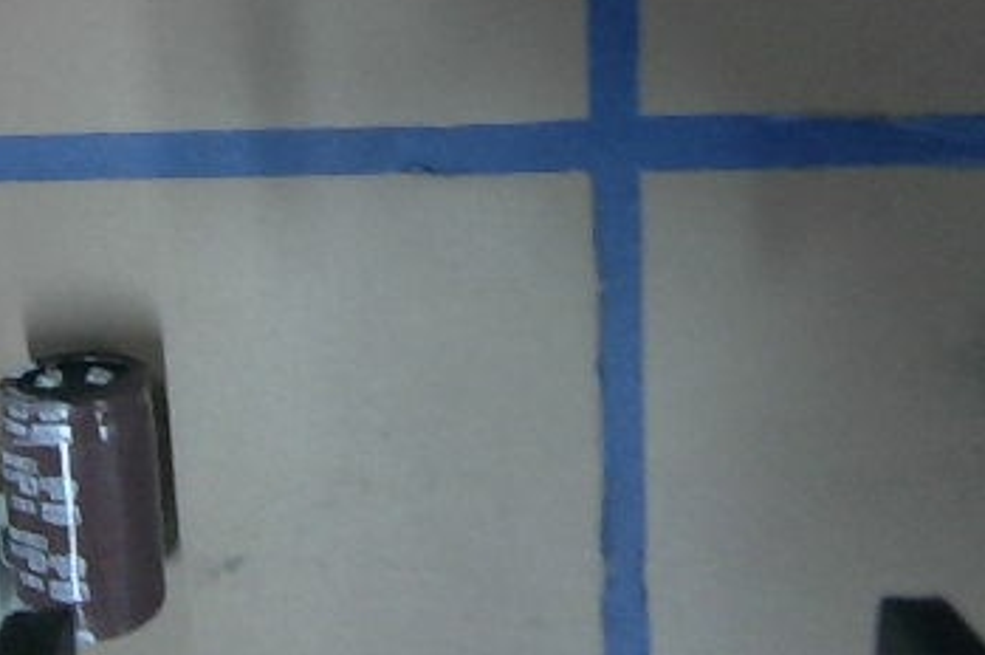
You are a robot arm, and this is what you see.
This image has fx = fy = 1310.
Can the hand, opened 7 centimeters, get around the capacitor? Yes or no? Yes.
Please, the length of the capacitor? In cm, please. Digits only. 5.9
